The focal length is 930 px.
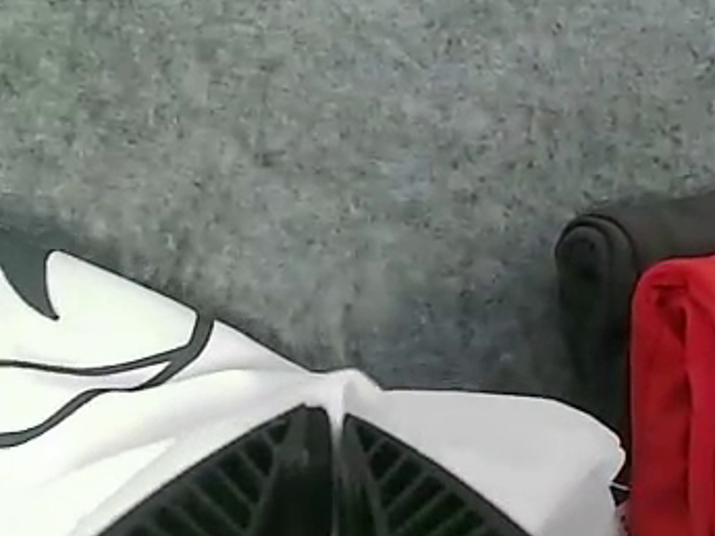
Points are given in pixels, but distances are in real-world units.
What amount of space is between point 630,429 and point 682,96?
0.12 metres

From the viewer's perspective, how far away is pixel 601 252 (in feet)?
0.74

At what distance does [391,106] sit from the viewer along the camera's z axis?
273mm

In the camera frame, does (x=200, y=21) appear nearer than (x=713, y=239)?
No

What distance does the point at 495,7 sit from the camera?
0.941 ft

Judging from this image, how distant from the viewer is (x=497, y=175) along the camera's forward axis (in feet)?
0.89

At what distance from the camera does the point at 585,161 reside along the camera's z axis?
0.908 ft

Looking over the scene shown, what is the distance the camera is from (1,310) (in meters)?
0.22

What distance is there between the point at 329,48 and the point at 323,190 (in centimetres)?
4.4

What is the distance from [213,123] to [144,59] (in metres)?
0.03

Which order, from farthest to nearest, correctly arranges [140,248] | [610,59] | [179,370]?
[610,59] > [140,248] > [179,370]

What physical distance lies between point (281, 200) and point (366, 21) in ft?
0.20

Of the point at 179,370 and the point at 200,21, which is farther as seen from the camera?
the point at 200,21

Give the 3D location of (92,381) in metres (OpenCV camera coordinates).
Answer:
(-0.060, 0.026, 0.214)

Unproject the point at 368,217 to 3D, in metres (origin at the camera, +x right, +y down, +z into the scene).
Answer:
(0.003, -0.014, 0.263)

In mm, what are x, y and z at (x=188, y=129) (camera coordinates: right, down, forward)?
(-47, -38, 263)

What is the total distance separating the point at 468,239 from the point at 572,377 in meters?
0.05

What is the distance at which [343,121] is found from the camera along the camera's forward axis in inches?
10.63

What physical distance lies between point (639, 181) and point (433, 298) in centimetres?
7.4

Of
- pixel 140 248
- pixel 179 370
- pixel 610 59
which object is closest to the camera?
pixel 179 370

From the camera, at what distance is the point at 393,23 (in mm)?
281

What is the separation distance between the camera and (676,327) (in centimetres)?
20.6

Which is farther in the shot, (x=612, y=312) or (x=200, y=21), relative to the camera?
(x=200, y=21)
